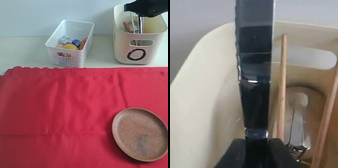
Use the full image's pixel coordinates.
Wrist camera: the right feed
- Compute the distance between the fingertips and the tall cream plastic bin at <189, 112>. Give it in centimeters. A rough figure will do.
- 12 cm
